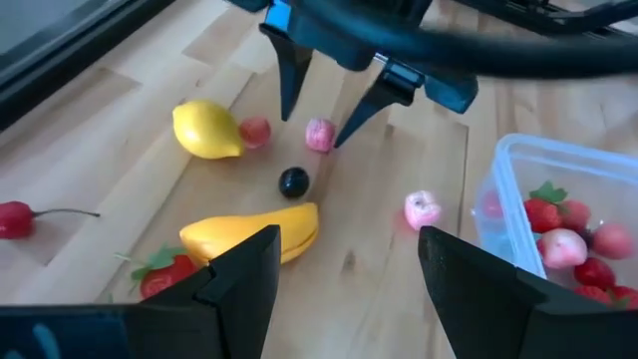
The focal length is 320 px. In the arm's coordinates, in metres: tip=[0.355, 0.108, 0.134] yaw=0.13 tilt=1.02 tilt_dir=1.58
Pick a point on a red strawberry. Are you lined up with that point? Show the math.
Red strawberry: pixel (594, 274)
Spot straight below the gripper: (300, 330)
Error right in the picture: about 0.225 m
Error up in the picture: about 0.044 m
Picture right, in the arm's axes = (cos(yaw), sin(yaw)) = (cos(0.13), sin(0.13)) = (0.992, 0.130)
Picture up, in the arm's axes = (-sin(yaw), cos(yaw)) = (-0.130, 0.992)
Move = error right * picture right + error up * picture up = 0.225 * (0.992, 0.130) + 0.044 * (-0.130, 0.992) = (0.217, 0.073) m
Goal = tip + move = (0.355, 0.108) + (0.217, 0.073) = (0.572, 0.181) m
Length of the move = sqrt(0.217^2 + 0.073^2) = 0.229 m
Lined up (within 0.02 m)? 0.229 >= 0.02, so no
